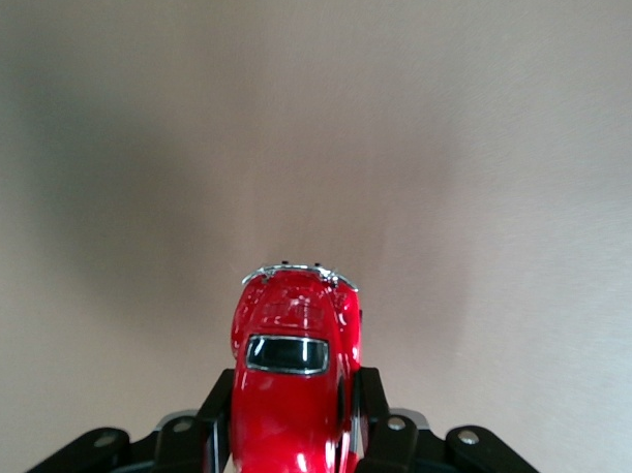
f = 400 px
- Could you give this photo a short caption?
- A red toy car held between a gripper's jaws against a plain, pale background.
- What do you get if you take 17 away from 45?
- 28
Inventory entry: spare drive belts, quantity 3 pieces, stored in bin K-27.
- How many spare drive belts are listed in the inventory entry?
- The entry lists 3 pieces.
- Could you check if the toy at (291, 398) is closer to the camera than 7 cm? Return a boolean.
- false
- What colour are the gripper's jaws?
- Black
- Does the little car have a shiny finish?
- Yes, it does
